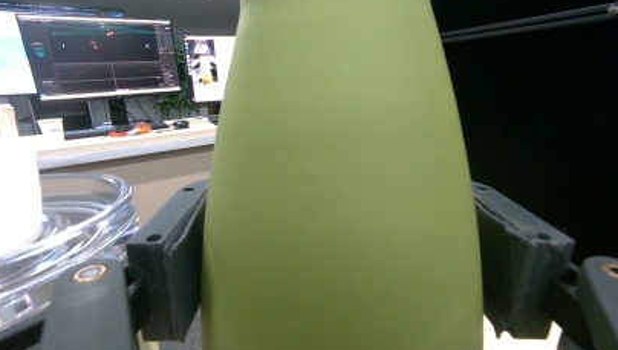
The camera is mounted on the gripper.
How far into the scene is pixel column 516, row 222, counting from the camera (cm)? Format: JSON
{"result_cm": 7.5}
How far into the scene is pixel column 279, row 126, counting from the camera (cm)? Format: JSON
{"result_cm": 6.3}
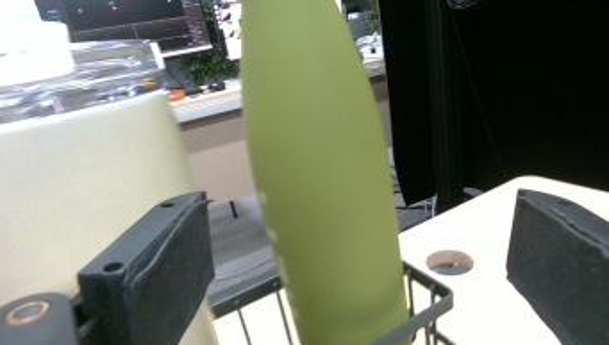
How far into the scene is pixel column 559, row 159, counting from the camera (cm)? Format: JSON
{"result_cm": 116.7}
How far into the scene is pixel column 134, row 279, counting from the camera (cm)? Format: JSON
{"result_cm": 6.7}
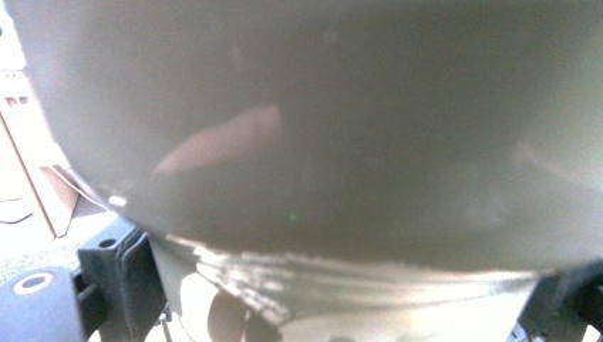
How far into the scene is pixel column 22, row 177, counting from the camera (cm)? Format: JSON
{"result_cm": 114.8}
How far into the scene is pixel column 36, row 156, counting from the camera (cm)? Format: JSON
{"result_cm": 115.3}
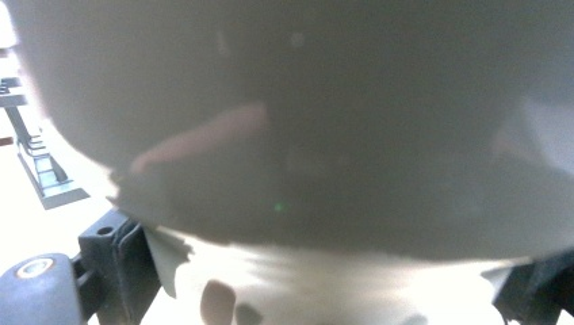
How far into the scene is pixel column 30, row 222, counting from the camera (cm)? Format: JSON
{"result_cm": 24.7}
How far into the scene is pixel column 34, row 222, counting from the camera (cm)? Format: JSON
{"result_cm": 24.7}
